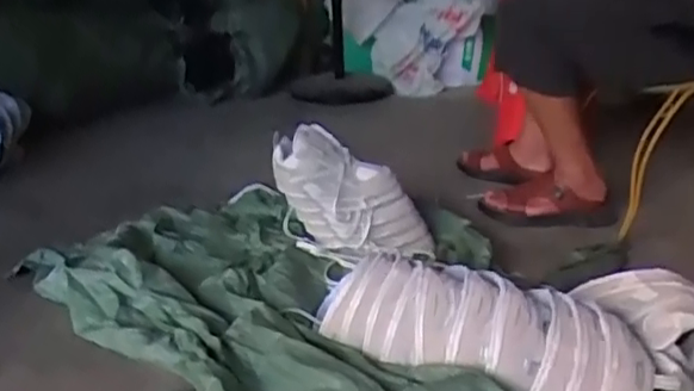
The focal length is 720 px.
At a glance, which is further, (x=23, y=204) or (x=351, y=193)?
(x=23, y=204)

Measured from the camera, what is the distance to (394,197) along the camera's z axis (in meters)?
1.325

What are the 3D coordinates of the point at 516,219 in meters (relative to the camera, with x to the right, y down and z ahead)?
(0.369, 0.053, 1.567)

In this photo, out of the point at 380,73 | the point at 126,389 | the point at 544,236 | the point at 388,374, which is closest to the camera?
the point at 388,374

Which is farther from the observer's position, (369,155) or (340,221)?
(369,155)

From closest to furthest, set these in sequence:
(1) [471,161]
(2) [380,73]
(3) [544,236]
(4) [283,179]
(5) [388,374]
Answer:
(5) [388,374]
(4) [283,179]
(3) [544,236]
(1) [471,161]
(2) [380,73]

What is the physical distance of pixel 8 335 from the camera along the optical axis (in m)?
1.172

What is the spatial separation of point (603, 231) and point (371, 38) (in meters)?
1.469

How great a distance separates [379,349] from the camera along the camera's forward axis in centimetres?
91.2

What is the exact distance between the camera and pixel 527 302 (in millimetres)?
877

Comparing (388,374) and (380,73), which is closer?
(388,374)

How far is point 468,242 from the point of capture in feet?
4.384

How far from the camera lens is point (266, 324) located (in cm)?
97.6

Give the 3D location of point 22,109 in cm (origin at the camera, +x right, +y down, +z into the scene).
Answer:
(-80.0, -21.3, 177.6)

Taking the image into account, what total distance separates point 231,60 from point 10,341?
142.5 cm

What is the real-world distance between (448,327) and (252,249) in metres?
0.567

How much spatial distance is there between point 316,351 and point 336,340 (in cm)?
9.2

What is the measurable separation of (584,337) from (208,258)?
66.8 cm

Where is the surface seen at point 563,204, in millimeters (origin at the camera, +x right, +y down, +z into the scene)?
(453, 19, 1512)

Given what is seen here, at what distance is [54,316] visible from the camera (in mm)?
1187

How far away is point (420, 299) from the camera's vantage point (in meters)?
0.861

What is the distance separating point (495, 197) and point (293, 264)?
56.7 cm

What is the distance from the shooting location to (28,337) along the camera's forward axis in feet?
3.847
